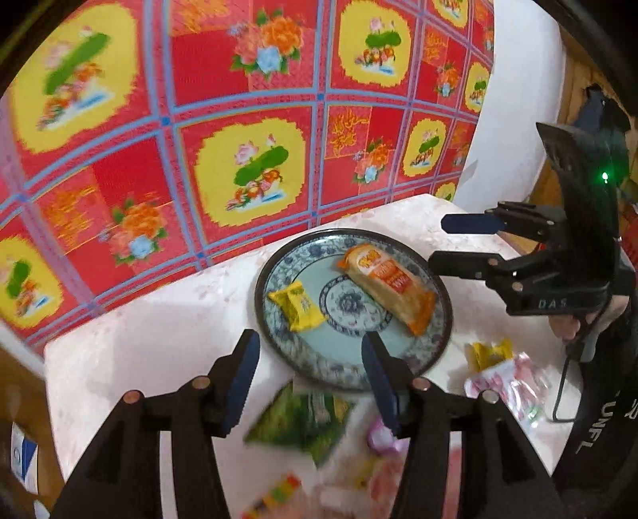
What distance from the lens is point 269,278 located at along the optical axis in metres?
0.21

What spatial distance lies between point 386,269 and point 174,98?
0.23m

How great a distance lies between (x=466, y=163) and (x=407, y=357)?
1.725 feet

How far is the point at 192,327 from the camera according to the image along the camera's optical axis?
0.629ft

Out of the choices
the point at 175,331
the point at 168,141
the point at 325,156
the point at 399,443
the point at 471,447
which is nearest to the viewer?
the point at 471,447

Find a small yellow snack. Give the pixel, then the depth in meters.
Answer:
(493,353), 0.163 meters

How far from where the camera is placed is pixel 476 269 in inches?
5.19

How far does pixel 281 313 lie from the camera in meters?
0.20

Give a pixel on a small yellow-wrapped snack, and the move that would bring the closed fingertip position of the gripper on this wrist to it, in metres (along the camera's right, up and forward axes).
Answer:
[297,306], offset (-0.009, 0.008, 0.061)

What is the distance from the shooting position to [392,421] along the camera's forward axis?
0.07 metres

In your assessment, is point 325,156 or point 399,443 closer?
point 399,443

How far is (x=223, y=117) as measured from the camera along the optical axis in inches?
6.46

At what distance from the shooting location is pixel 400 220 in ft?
1.02

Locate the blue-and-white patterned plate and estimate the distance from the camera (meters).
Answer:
[279,280], 0.221 meters

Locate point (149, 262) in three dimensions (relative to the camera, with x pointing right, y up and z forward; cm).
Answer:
(-16.3, 1.0, 21.0)

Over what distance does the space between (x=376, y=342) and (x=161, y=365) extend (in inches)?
6.68

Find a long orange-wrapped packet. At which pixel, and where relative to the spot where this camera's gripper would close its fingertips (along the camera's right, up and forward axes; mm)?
(389, 292), offset (68, 18, 67)

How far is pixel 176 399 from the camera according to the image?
0.208ft

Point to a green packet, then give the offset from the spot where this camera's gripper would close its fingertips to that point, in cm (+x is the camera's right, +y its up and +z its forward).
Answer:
[303, 419], offset (-0.3, -5.0, -0.9)

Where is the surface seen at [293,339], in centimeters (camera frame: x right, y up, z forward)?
(-1.2, -5.2, 18.2)

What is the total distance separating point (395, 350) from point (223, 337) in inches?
5.49

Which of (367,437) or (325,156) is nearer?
(367,437)
